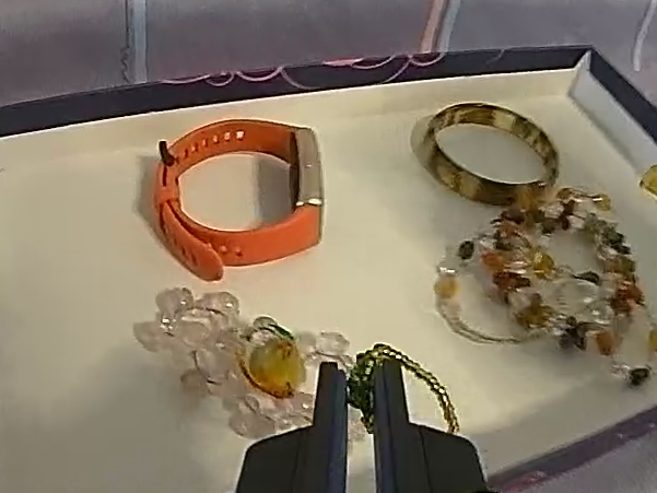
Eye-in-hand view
**Question:** For a grab at the centre of this view, which way should the robot correct to get the orange watch, left or right?
**Answer:** left

**Question:** Is the orange watch's pixel x-coordinate greater than half the image width?
**Answer:** no

**Question:** Which side of centre, right or left, is the only one the part of the tray located at <89, 442> is present in?
**Answer:** left

